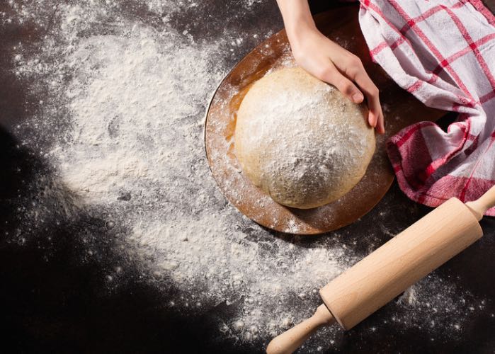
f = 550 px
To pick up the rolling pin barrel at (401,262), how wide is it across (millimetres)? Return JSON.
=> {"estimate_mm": 66}
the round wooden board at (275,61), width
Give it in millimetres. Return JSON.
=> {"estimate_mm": 312}
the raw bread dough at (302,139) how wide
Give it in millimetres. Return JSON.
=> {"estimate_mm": 198}
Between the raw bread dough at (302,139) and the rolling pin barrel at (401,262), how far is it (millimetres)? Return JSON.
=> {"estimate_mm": 215}
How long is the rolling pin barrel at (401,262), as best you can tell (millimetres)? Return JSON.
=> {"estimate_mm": 235}
